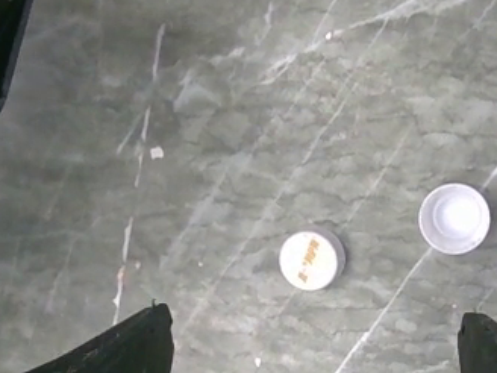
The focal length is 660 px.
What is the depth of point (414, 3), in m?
0.29
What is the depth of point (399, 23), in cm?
29.5
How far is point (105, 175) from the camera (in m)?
0.34
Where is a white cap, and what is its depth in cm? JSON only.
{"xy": [309, 249], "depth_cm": 31.1}
